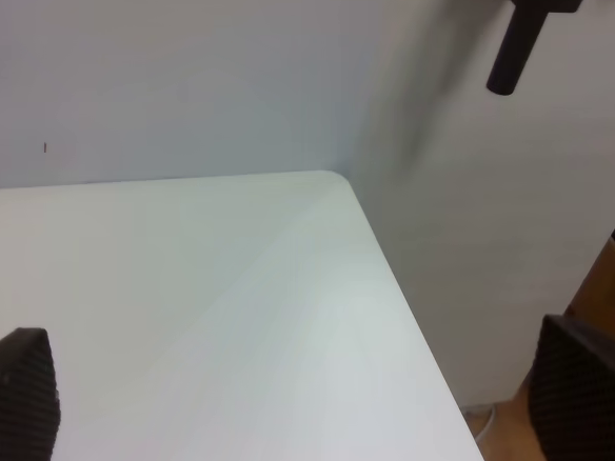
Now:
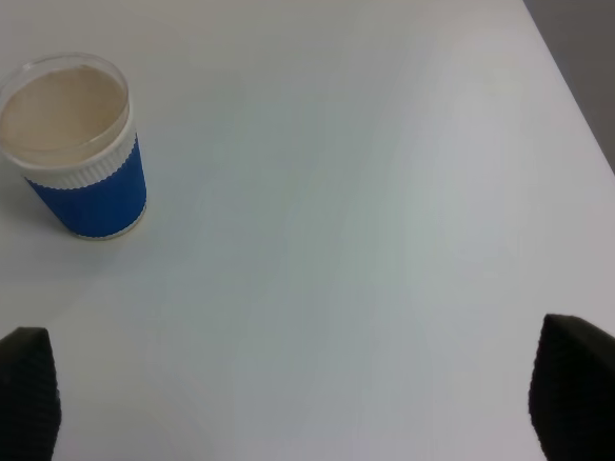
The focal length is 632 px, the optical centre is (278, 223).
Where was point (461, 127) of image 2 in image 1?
[335, 384]
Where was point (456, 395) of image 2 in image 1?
out of view
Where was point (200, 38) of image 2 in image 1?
[90, 291]
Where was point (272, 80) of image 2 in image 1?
[158, 335]
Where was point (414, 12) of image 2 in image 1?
[290, 264]
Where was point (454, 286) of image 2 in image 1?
out of view
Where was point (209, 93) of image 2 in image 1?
[95, 351]
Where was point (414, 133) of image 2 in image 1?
[292, 390]
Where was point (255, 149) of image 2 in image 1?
[139, 414]
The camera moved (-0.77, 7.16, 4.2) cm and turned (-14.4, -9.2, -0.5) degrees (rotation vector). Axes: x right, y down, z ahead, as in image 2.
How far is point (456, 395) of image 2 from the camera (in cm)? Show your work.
Match in image 1: out of view, so can't triangulate
Estimated depth: about 35.3 cm
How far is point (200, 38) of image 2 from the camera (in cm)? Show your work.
Match in image 1: (90, 291)
Lens distortion: small
With the camera's turn undone = (90, 291) rotated by (14.4, 9.2, 0.5) degrees = (196, 130)
Parallax in y = 130 - 38 = 92 px
Pixels from centre = 130 - 223 = -93 px
Depth = (focal length * move down - pixels from centre * move ahead) / parallax = (632 * 7.16 - (-93) * 4.2) / 92 = (4525.12 - (-390.6)) / 92 = 4915.72 / 92 = 53.4 cm
